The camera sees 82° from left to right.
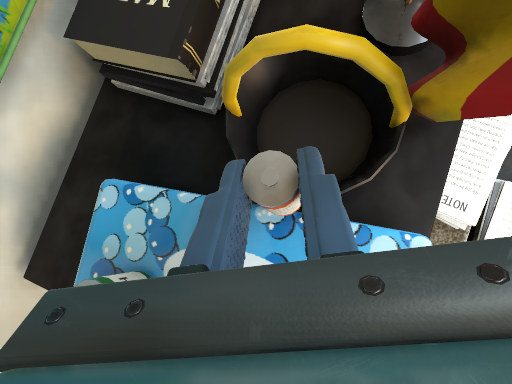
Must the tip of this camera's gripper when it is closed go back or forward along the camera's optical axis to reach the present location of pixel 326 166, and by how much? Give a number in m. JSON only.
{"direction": "forward", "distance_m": 0.085}

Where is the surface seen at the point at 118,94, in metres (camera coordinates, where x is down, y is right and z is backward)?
(-0.097, -0.136, -0.294)

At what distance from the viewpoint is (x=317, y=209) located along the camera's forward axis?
0.100 metres

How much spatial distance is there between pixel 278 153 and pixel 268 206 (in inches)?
0.96

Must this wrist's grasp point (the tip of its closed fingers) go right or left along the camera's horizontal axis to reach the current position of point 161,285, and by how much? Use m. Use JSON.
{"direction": "left", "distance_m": 0.031}

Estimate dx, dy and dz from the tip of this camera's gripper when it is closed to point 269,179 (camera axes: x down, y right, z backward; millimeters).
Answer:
(5, -3, 20)

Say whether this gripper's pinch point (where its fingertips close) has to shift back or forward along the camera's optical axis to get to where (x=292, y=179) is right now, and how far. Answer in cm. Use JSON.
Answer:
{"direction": "back", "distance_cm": 2.1}

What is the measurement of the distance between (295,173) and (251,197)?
0.022 metres

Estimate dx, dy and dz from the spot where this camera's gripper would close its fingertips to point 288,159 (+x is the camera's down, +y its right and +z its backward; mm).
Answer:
(-4, 5, 19)

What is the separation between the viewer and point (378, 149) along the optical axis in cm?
21.2

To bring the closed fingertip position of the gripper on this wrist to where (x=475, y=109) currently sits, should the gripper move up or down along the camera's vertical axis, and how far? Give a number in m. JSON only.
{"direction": "up", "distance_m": 0.023}

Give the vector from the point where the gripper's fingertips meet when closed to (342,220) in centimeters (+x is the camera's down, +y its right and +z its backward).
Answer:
(2.0, 1.8, 6.0)

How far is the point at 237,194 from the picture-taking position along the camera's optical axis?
0.123m

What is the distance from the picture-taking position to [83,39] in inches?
8.77

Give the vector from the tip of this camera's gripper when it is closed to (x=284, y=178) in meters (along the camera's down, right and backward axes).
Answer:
(0.005, 0.003, 0.020)

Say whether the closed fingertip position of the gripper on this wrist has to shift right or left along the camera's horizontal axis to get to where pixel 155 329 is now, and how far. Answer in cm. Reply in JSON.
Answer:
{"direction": "left", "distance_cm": 2.9}

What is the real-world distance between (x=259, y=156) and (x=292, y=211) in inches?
1.79

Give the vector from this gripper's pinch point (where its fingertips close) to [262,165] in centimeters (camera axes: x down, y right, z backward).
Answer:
(-0.1, -0.6, 1.7)

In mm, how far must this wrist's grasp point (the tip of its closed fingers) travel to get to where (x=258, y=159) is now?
18

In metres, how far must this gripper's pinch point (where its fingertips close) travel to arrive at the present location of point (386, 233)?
0.085
